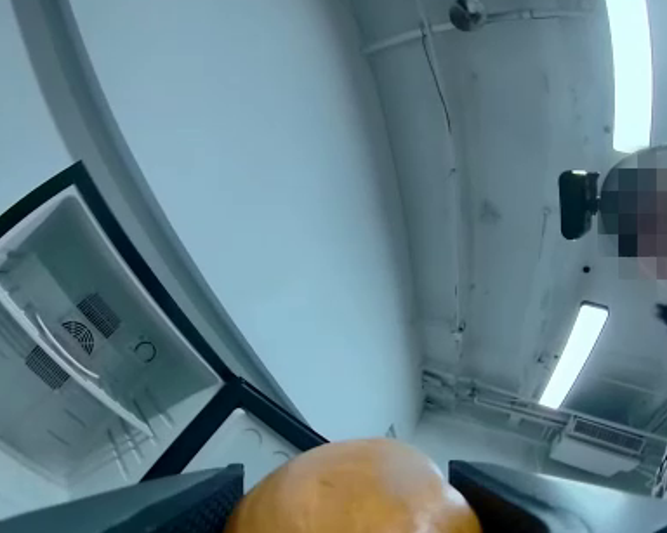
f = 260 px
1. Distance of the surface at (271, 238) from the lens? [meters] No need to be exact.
Depth: 1.26 m.
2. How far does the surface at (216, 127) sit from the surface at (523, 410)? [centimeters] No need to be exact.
Looks like 378 cm.
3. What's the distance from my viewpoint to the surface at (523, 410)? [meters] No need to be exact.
2.37 m or so.
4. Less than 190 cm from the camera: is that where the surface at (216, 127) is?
yes
